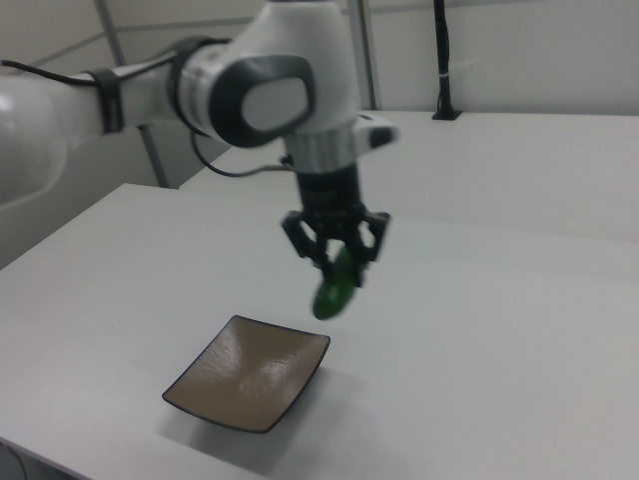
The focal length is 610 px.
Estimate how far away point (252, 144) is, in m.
0.595
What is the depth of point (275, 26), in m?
0.579
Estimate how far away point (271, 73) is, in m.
0.564
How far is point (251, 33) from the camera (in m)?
0.580
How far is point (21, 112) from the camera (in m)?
0.465
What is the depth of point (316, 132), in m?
0.638
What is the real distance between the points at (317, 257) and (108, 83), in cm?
32.0
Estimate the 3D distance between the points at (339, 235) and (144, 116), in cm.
26.4
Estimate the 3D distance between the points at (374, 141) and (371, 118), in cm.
2.7
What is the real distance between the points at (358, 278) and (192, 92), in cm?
31.5
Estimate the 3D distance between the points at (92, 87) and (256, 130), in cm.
16.7
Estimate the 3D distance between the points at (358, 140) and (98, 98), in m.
0.272
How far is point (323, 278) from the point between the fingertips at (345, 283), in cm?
3.0
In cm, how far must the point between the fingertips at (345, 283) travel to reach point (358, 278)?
3.1
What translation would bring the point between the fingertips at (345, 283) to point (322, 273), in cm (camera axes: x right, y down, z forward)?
-3.0, -1.4, -1.1
